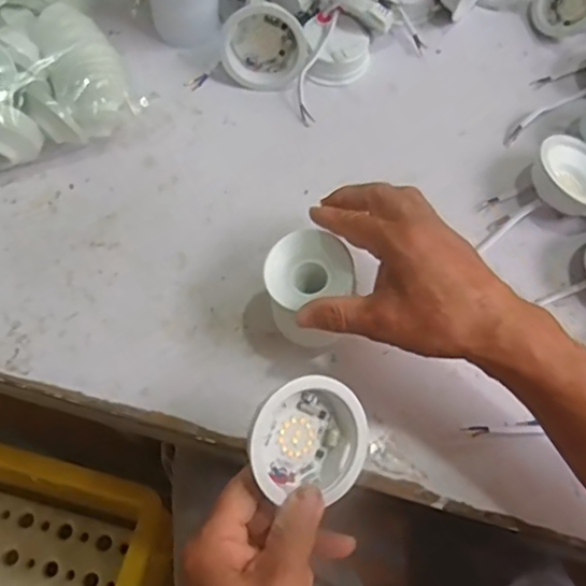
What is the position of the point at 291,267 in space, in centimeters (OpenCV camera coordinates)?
(-0.1, -1.7, 40.1)

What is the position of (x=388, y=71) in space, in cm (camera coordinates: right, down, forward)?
(8.7, -20.1, 56.7)

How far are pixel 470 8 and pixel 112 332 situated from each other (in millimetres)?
449

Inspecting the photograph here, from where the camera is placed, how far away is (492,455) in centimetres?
42.9

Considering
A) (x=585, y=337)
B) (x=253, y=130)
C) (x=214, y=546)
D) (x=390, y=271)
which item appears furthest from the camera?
(x=253, y=130)

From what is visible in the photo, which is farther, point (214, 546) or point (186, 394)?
point (186, 394)

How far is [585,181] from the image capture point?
501 millimetres

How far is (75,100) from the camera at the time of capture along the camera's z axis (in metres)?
0.480

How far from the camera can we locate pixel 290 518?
12.73 inches

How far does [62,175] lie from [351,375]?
0.282 metres

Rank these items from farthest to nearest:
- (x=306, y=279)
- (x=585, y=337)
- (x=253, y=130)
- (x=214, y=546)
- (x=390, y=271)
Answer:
(x=253, y=130) > (x=585, y=337) > (x=306, y=279) > (x=390, y=271) > (x=214, y=546)

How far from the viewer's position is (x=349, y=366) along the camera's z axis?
0.445 m

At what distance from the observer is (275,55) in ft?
1.777

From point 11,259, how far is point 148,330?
12.2 cm

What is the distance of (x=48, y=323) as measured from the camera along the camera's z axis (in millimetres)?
449

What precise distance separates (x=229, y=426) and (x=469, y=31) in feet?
1.419

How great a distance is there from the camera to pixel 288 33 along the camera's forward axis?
52.5cm

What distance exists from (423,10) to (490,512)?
446 millimetres

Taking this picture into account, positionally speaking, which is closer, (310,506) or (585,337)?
(310,506)

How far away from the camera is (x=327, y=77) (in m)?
0.547

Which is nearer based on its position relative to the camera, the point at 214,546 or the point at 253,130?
the point at 214,546

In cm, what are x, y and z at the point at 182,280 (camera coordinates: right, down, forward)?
(-8.4, -1.0, 46.5)

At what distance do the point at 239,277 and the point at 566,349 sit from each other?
23.8 centimetres
